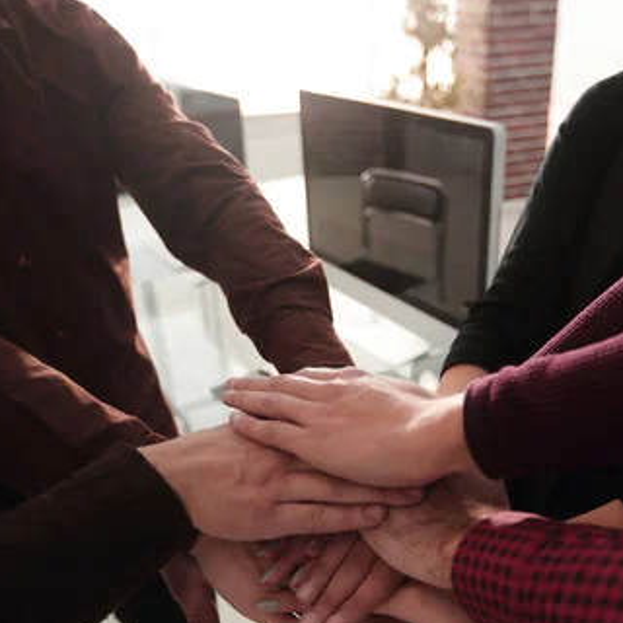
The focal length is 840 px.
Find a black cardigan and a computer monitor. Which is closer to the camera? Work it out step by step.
Black cardigan: at (594, 246), depth: about 87.7 cm
Computer monitor: at (403, 203), depth: about 162.7 cm
Compare the depths: 87.7 < 162.7
Closer: black cardigan
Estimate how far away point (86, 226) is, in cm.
94.9
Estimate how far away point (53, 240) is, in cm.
92.1
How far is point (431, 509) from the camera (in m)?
0.822
